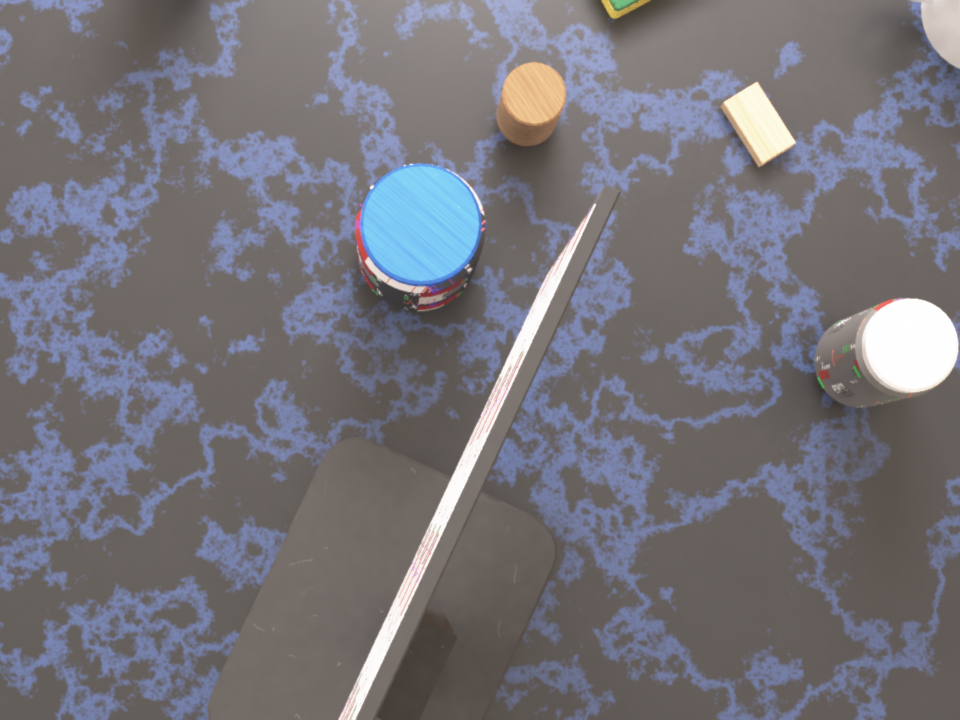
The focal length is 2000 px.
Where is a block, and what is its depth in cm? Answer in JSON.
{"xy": [758, 124], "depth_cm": 134.5}
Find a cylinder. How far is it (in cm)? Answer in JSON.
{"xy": [530, 104], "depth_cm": 128.0}
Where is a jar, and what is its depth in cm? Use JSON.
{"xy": [886, 353], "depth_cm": 120.7}
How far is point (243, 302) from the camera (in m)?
1.336
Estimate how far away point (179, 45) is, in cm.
134.7
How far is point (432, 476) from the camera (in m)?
1.323
